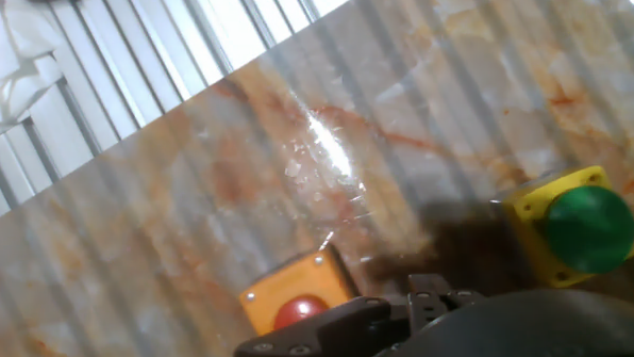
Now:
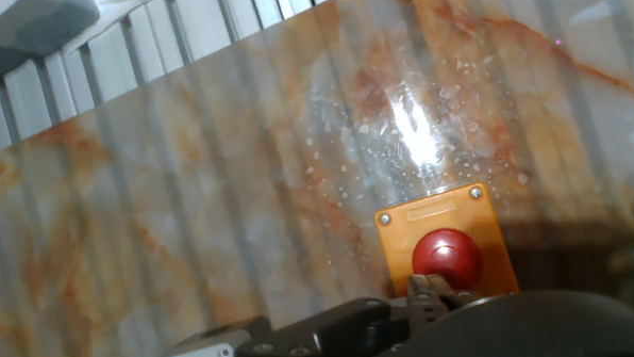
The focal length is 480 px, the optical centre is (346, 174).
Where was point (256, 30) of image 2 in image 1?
[115, 142]
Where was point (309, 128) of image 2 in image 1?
[177, 220]
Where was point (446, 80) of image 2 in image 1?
[288, 161]
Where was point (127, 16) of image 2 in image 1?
out of view
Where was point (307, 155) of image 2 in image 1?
[181, 244]
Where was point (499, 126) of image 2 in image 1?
[337, 192]
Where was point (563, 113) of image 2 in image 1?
[384, 174]
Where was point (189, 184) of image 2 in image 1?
[76, 291]
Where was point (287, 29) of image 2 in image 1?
[143, 137]
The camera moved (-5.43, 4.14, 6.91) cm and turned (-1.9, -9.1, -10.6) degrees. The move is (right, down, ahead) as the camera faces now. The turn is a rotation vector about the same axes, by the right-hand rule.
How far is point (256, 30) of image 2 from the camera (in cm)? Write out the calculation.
Same point in image 1: (115, 142)
Lens distortion: small
Without the rotation = (115, 142) rotated by (1.9, 9.1, 10.6) degrees = (212, 95)
Shift in y = 95 − 30 = 65 px
Pixels from centre = 95 − 174 = -79 px
Depth = (focal length × move down − pixels from centre × move ahead) / shift = (480 × 4.14 − (-79) × 6.91) / 65 = (1987.2 − (-545.89)) / 65 = 2533.09 / 65 = 39.0 cm
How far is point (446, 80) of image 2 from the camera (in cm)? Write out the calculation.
Same point in image 1: (288, 161)
Lens distortion: small
Without the rotation = (288, 161) rotated by (1.9, 9.1, 10.6) degrees = (369, 142)
Shift in x = 369 − 446 = -77 px
Pixels from centre = 369 − 346 = 23 px
Depth = (focal length × move right − pixels from centre × move ahead) / shift = (480 × (-5.43) − 23 × 6.91) / (-77) = (-2606.4 − 158.93) / (-77) = -2765.33 / (-77) = 35.9 cm
